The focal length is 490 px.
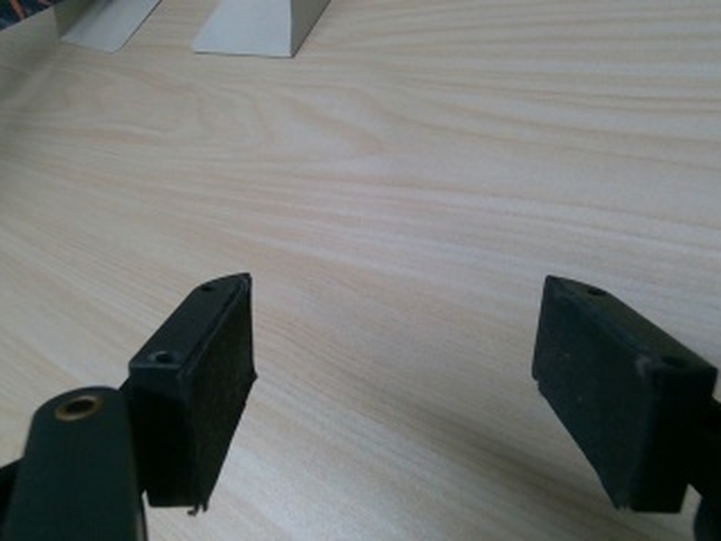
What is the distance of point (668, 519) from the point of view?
0.089 metres

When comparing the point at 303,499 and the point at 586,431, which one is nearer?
the point at 586,431

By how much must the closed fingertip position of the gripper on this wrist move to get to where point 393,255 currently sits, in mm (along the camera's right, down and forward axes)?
(6, -12, 56)

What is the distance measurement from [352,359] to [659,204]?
0.101 meters

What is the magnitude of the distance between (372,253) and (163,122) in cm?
16.1

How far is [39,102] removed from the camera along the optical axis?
13.18 inches

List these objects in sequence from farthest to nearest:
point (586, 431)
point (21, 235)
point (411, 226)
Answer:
1. point (21, 235)
2. point (411, 226)
3. point (586, 431)

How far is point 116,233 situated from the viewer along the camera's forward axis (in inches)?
9.24

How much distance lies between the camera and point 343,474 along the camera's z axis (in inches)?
5.58

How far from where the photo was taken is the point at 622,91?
16.2 centimetres

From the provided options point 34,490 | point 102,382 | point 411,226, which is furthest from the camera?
point 102,382

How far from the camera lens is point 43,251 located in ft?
0.829

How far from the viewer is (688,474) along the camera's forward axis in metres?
0.070

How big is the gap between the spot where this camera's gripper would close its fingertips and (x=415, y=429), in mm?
49

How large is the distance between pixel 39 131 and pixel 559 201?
1.069 ft

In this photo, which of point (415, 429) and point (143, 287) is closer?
point (415, 429)

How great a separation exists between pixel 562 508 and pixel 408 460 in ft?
0.130

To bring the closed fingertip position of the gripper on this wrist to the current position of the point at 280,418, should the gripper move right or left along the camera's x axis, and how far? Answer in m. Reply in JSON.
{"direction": "left", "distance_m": 0.031}

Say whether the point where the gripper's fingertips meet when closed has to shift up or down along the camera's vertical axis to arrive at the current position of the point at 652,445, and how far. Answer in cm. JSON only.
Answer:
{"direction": "down", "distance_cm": 1.8}

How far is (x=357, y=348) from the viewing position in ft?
0.519

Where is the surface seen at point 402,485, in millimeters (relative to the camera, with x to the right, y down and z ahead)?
(11, 59, 134)

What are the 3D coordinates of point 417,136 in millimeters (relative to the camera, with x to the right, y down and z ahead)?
(22, -51, 188)

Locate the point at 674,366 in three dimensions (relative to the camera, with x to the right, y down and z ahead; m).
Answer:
(0.043, 0.013, 0.068)

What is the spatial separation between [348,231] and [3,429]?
0.172 meters

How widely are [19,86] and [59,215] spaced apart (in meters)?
0.175

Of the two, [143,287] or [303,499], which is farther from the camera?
[143,287]

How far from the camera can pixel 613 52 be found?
17.0 cm
